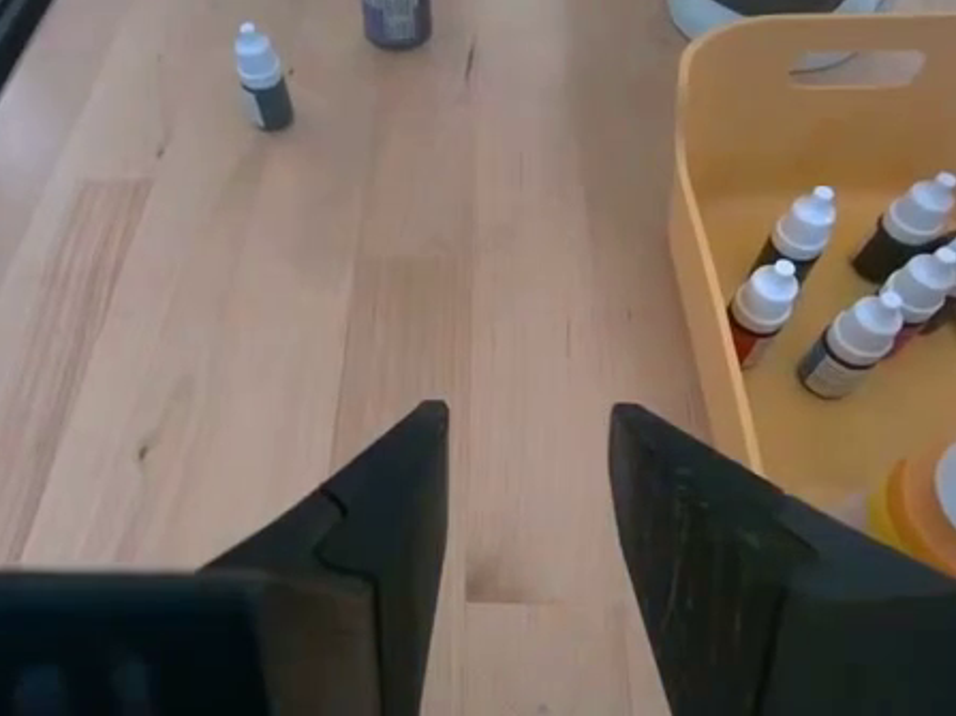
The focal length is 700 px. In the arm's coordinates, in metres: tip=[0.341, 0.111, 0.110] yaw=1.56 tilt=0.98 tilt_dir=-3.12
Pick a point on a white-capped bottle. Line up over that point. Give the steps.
White-capped bottle: at (764, 298)
Where the gripper would land: (523, 621)
Offset right in the image ≈ 0.077 m
Offset up in the image ≈ 0.085 m
Image right, in the arm's axes = (cos(yaw), sin(yaw)) = (cos(1.56), sin(1.56)) = (0.011, 1.000)
Image up, in the arm's axes = (-sin(yaw), cos(yaw)) = (-1.000, 0.011)
Move = offset right × image right + offset up × image up = 0.077 × (0.011, 1.000) + 0.085 × (-1.000, 0.011) = (-0.084, 0.078) m
Target = tip + move = (0.341, 0.111) + (-0.084, 0.078) = (0.257, 0.189) m
Distance to move = √((-0.084)² + 0.078²) = 0.115 m
Lined up already (within 0.02 m)? 0.115 ≥ 0.02, so no
